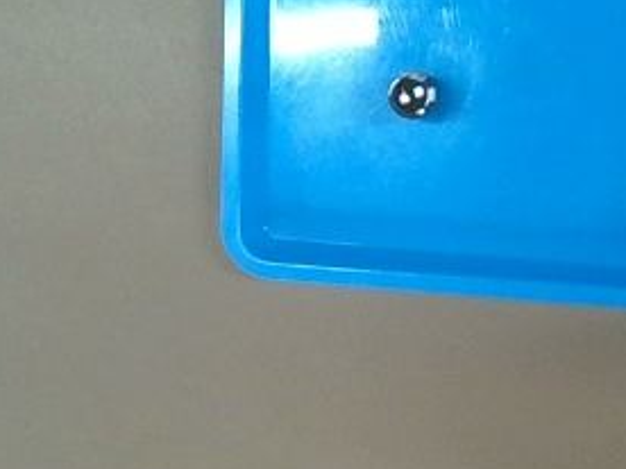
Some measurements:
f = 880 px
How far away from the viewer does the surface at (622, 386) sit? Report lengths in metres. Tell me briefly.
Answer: Roughly 0.618 metres.
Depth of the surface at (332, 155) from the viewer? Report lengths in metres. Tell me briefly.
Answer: Somewhere near 0.631 metres.
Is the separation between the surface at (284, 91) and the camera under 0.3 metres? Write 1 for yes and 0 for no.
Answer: 0
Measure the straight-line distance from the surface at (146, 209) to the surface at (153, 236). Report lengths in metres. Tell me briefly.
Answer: Roughly 0.020 metres in a straight line.
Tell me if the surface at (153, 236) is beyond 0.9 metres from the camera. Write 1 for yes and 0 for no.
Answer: 0
